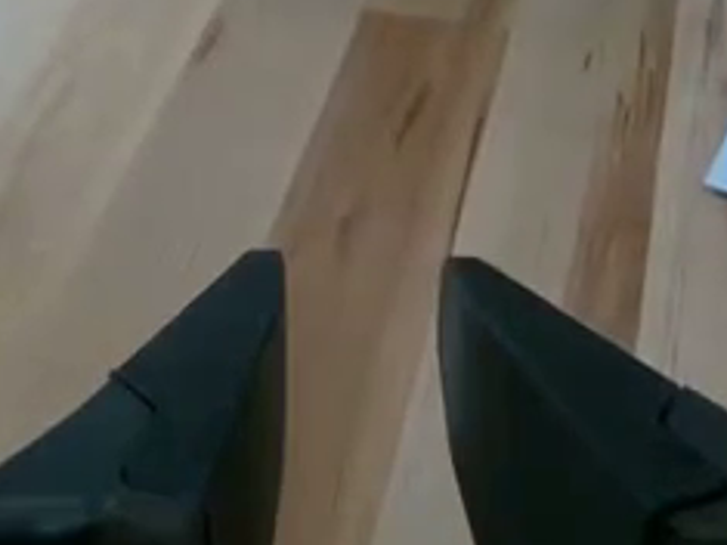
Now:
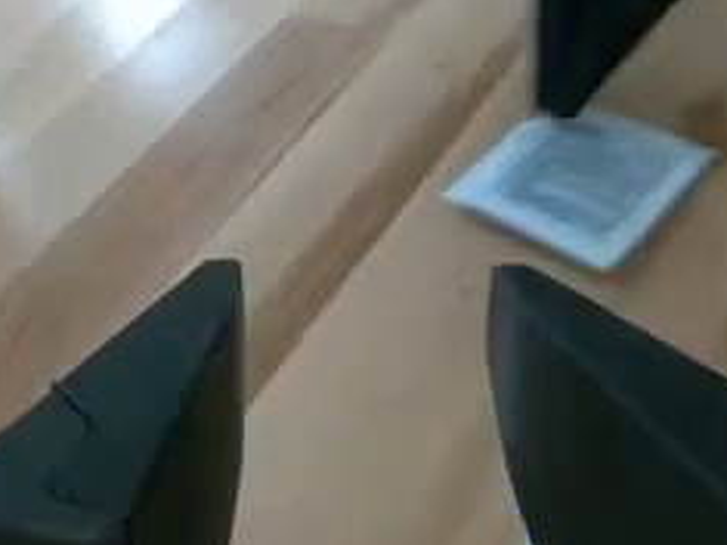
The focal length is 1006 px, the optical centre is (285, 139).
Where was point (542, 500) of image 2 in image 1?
on the gripper
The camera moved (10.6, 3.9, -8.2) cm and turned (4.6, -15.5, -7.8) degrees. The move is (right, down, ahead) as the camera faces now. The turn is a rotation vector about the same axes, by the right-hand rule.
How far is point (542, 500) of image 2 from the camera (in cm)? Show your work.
Match in image 1: it moves with the camera, so can't triangulate
Estimated depth ≈ 8.8 cm
